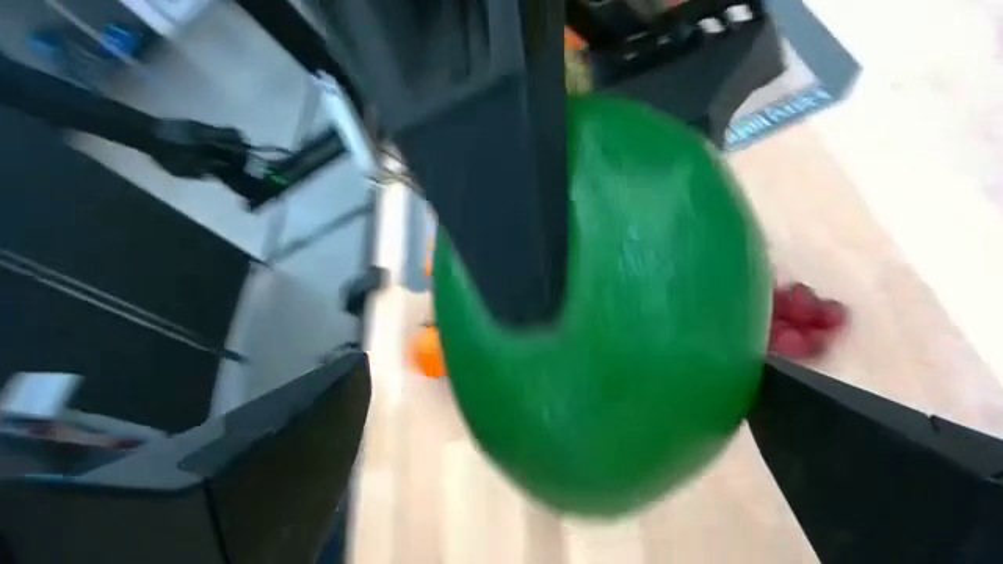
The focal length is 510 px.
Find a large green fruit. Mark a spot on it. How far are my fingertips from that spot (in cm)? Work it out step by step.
Where the fingertips would meet: at (552, 371), depth ≈ 10.9 cm
Large green fruit: at (604, 398), depth ≈ 7.8 cm
Forward = object depth - fingertip depth = 7.8 - 10.9 = -3.1 cm
Right of the fingertips ≈ 0.5 cm
Down from the fingertips ≈ -0.1 cm
Straight-line distance = √(forward² + right² + down²) = √((-3.1)² + 0.5² + (-0.1)²) = 3.1 cm
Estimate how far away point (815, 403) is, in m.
0.08
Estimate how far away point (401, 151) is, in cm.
8.2
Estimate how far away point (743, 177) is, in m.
0.36
